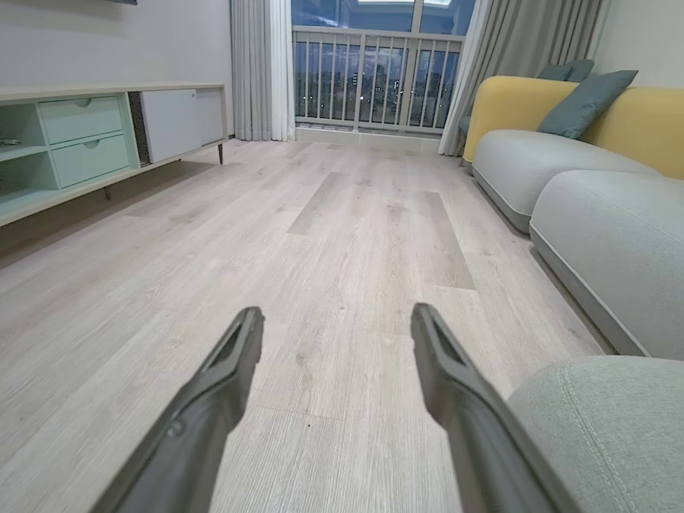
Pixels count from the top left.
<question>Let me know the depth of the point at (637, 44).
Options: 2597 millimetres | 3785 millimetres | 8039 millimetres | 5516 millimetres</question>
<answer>2597 millimetres</answer>
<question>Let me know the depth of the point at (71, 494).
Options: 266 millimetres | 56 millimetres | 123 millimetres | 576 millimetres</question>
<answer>576 millimetres</answer>
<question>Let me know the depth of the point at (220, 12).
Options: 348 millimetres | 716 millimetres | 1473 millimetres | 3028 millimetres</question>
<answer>3028 millimetres</answer>
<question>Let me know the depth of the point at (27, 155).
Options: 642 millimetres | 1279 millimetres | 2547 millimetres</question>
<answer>1279 millimetres</answer>
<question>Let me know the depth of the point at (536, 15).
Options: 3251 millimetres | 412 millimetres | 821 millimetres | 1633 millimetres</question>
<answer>3251 millimetres</answer>
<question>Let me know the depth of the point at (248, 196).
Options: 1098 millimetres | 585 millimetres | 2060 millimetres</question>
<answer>2060 millimetres</answer>
